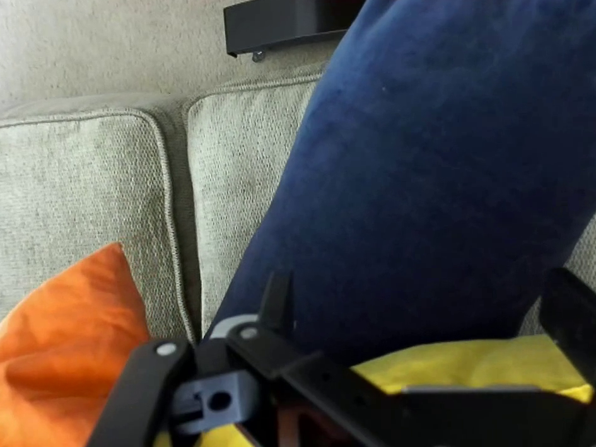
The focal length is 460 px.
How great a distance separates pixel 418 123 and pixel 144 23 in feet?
3.06

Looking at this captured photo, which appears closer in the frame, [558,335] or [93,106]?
[558,335]

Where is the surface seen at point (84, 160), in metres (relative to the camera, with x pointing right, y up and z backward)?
(-0.209, 0.062, -0.473)

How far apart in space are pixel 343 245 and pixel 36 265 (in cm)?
39.5

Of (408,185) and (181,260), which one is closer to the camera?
(408,185)

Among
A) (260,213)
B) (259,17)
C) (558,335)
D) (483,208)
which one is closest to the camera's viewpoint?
(558,335)

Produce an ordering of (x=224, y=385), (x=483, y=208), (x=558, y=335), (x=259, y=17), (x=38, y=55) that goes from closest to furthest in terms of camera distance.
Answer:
(x=224, y=385), (x=558, y=335), (x=483, y=208), (x=259, y=17), (x=38, y=55)

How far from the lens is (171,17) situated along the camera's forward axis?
37.93 inches

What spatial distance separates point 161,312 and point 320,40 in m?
0.51

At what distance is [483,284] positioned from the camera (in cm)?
23.6

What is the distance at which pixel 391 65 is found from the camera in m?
0.22

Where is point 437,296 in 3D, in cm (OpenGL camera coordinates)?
(7.3, -3.8, -23.8)

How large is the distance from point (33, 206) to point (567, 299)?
0.50 m

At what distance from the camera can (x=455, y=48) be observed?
0.660 feet

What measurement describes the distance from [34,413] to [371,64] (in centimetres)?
22.6

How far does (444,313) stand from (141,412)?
18.7 centimetres

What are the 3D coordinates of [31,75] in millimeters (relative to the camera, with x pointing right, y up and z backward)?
(-605, 337, -1107)

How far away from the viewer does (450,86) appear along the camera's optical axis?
20.4 centimetres

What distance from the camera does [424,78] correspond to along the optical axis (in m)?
0.21

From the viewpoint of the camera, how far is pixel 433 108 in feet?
0.69

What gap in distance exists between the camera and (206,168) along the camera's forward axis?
45.3 centimetres

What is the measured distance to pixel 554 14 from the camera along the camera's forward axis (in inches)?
7.18

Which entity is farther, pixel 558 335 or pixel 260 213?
pixel 260 213
